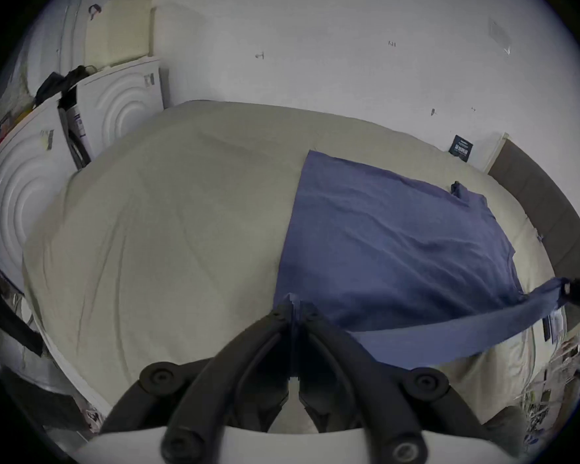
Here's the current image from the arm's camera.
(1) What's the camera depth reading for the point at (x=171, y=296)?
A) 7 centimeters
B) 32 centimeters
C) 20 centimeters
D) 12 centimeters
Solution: C
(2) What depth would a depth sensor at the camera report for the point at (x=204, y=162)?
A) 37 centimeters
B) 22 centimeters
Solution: A
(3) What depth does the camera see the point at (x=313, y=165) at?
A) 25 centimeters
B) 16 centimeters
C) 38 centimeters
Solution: C
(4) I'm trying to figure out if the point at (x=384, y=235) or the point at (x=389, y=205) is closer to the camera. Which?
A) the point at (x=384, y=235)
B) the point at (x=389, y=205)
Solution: A
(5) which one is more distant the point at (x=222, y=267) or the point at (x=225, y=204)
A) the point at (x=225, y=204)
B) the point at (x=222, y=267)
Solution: A
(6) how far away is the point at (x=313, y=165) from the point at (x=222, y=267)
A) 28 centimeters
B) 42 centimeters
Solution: A
